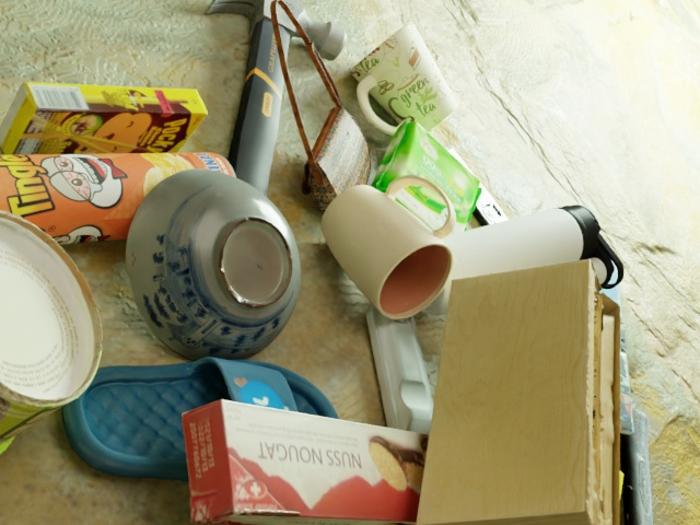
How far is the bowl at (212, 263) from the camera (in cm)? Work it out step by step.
Edge pixels: (212, 170), (212, 357)
True span across the line of sight ≈ 13.8 cm
Span in the image = 357 - 170 = 187 px
Focal length ≈ 1000 px
Distance from the camera = focal length * true span / span in the image = 1000 * 13.8 / 187 = 73.8 cm
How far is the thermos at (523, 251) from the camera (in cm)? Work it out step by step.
Edge pixels: (446, 241), (611, 247)
True span across the line of sight ≈ 16.1 cm
Span in the image = sqrt((611 - 446)^2 + (247 - 241)^2) = 165 px
Distance from the camera = focal length * true span / span in the image = 1000 * 16.1 / 165 = 97.6 cm
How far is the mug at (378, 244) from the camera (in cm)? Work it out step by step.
Edge pixels: (335, 198), (435, 299)
True span across the line of sight ≈ 12.4 cm
Span in the image = sqrt((435 - 335)^2 + (299 - 198)^2) = 142 px
Distance from the camera = focal length * true span / span in the image = 1000 * 12.4 / 142 = 87.3 cm
